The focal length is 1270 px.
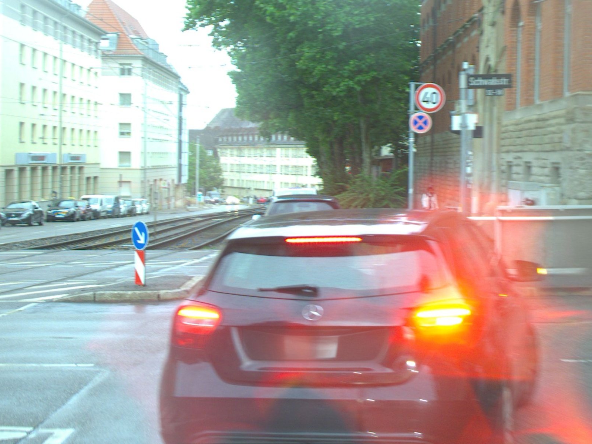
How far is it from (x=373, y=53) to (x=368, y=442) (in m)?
44.6

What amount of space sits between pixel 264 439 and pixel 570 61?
23.8 meters

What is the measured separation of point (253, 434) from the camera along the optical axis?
19.2 feet

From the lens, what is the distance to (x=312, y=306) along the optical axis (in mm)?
5857

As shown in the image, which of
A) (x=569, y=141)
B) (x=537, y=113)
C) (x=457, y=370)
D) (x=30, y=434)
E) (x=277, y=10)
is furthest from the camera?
(x=277, y=10)

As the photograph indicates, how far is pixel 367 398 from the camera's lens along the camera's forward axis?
18.9 feet

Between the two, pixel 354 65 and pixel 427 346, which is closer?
pixel 427 346

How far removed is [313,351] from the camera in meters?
5.81

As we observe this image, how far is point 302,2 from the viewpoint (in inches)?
1894

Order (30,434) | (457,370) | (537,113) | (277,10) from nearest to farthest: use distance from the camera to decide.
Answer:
(457,370), (30,434), (537,113), (277,10)

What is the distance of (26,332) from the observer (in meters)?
13.9

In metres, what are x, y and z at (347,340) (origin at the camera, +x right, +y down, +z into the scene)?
(0.23, 0.53, 5.72)

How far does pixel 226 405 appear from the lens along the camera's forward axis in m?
5.99

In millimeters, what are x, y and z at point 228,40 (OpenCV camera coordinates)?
(-3429, -9143, 64050)

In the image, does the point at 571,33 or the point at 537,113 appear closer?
the point at 571,33

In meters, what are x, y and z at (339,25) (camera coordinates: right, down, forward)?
(1.62, -7.28, 47.22)

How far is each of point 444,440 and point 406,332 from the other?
0.51 m

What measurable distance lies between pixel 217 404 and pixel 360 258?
0.97 meters

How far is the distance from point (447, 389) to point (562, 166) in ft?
76.4

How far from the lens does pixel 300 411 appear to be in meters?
5.85

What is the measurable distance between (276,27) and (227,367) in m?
54.5

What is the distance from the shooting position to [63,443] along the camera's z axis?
315 inches

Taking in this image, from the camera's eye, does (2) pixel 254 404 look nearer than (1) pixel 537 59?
Yes
